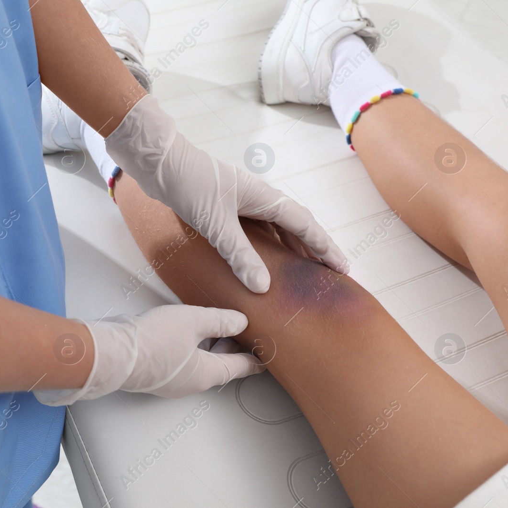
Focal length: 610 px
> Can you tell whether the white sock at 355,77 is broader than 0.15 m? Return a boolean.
False
